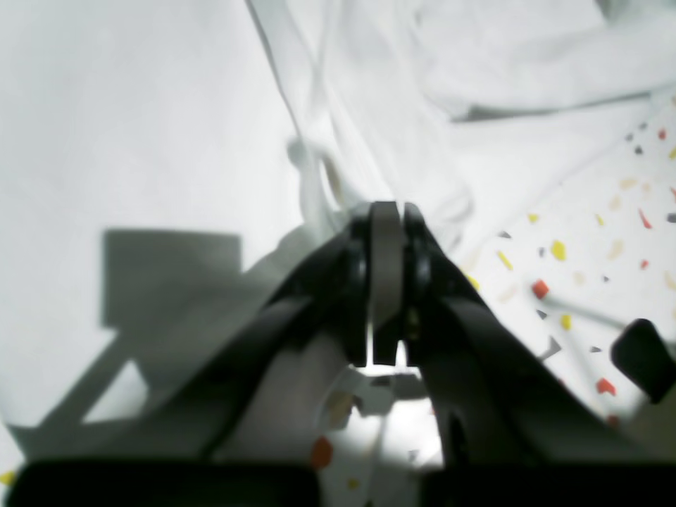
Q: Estimate the distance between the camera and the spot at <377, 482>. Use cm. Roughly is fine.
A: 16 cm
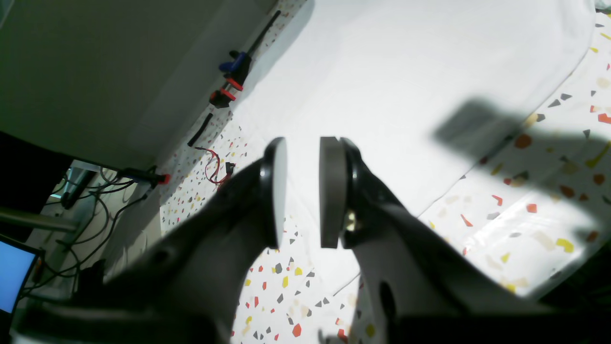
Q: Estimate the distance between the camera and the spot at <296, 171>. Use cm. Roughly is fine.
A: 41 cm
